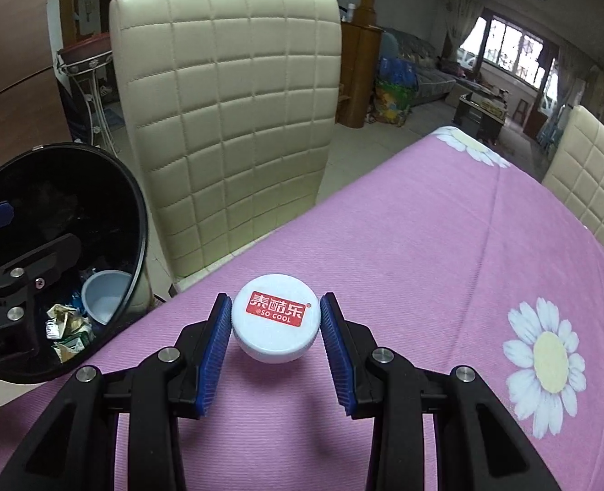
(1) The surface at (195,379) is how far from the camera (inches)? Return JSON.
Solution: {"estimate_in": 2.7}
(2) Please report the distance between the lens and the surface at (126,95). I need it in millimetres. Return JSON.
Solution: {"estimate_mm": 258}
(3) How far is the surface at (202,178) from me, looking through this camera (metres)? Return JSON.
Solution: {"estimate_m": 0.416}
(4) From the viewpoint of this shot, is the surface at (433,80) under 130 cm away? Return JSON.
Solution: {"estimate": false}
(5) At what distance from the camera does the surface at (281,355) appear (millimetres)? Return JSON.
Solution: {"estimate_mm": 110}
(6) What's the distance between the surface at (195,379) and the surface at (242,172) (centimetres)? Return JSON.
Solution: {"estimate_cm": 44.3}
